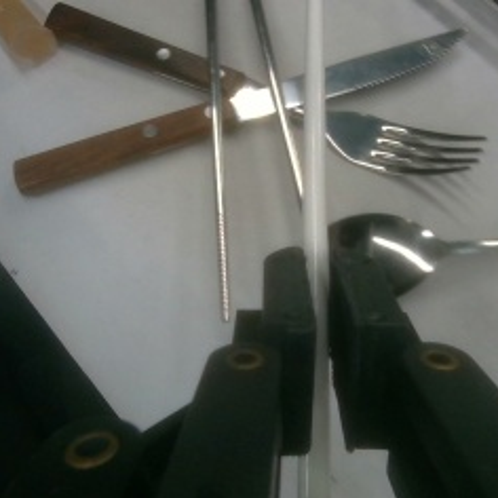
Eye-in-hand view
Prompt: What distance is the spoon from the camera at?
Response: About 0.180 metres.

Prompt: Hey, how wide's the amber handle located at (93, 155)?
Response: About 0.014 metres.

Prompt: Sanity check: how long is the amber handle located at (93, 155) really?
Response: About 0.086 metres.

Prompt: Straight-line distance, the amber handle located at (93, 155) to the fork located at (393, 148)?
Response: About 0.127 metres.

